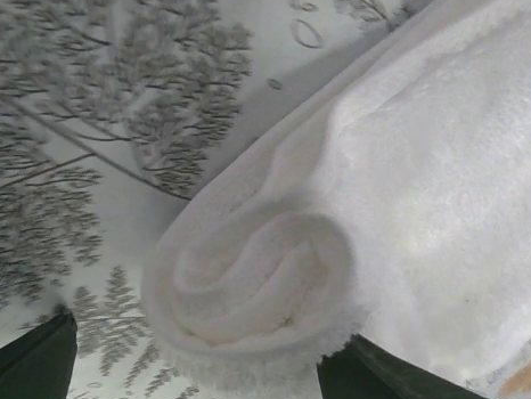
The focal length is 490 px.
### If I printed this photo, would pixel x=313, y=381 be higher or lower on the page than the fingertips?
Lower

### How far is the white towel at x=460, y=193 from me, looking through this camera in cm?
About 16.2 centimetres

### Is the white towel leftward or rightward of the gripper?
Right

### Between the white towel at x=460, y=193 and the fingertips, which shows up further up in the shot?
The white towel at x=460, y=193

